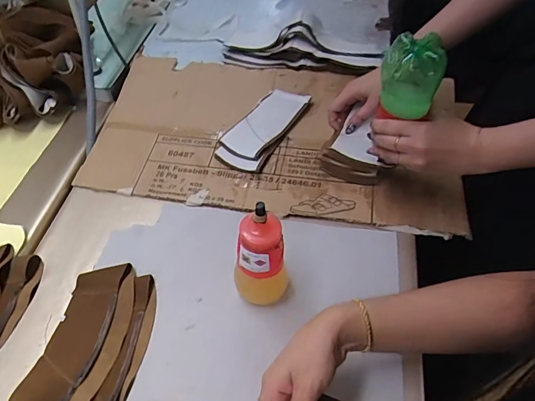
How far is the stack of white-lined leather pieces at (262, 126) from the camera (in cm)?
70.2
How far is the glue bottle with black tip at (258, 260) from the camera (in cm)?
47.4
